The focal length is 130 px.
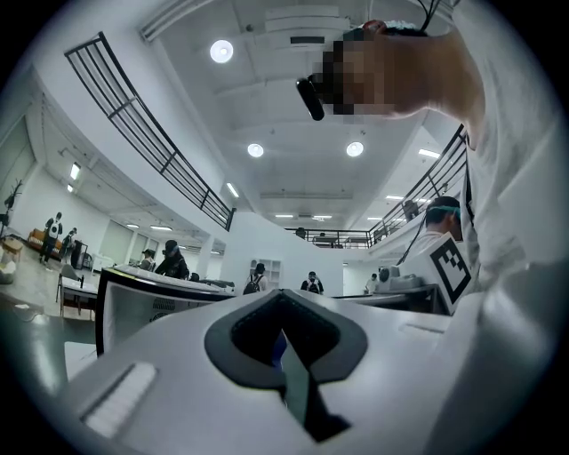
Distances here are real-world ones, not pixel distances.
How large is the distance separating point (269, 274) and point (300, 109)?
534.1cm

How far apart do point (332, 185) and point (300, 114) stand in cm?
356.3

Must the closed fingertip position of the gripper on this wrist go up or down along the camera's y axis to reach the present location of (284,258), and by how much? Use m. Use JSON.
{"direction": "down", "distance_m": 1.086}

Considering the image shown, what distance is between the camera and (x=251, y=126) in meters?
4.06

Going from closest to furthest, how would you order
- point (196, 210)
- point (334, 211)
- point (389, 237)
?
point (196, 210)
point (389, 237)
point (334, 211)

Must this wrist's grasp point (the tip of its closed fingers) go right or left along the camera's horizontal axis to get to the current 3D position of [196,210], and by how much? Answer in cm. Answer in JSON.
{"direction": "left", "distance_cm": 232.5}

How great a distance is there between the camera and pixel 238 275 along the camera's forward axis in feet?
13.49

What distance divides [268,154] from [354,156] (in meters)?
3.42

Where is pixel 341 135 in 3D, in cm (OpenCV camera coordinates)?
(214.7, -308.8, 394.9)

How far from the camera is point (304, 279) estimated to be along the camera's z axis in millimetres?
3925

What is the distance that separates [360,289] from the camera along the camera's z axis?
18.084 feet

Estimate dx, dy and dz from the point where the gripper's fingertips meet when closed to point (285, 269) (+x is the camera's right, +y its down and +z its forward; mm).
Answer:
(156, 1422, 3982)

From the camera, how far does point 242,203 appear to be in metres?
7.17

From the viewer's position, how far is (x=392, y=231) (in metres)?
4.48

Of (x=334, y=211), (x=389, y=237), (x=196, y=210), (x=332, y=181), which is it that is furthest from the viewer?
(x=334, y=211)

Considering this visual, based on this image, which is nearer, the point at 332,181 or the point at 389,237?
the point at 389,237

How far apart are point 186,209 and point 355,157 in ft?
19.70

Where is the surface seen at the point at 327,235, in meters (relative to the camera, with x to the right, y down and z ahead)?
(2.370, 0.639, 6.504)

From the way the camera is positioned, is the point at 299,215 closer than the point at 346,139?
No

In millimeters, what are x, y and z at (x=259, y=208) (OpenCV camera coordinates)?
(-1327, -924, 8134)

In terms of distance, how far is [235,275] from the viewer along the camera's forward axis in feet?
13.48

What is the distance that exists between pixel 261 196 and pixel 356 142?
551.9 cm

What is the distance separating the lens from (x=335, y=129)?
149.72 inches

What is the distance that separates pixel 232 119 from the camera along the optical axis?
3811mm

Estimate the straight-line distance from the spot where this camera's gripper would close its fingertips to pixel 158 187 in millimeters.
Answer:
3278

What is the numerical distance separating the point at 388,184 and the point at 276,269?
20.714 ft

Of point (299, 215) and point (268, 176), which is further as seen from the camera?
point (299, 215)
